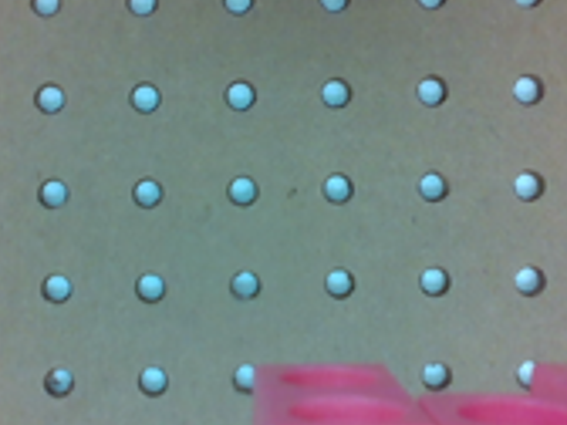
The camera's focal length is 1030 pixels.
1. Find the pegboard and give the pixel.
(x=133, y=139)
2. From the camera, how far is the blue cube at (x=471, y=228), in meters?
I can't find the blue cube in this picture.
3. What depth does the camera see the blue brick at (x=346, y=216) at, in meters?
I don't see the blue brick anywhere in the frame.
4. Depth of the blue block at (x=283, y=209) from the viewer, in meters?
I'd need a view that shows the blue block, and this one doesn't.
